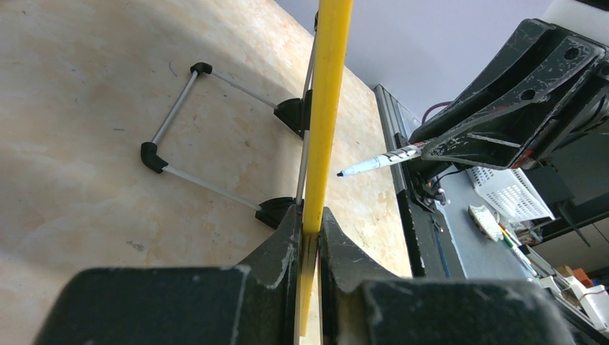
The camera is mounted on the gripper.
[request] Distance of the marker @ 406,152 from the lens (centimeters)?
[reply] 23.6 centimeters.
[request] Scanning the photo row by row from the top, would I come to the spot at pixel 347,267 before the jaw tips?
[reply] No.
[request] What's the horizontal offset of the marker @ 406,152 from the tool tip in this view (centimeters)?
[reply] 7.4 centimeters right.
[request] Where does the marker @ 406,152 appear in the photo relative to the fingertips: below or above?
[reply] Above.
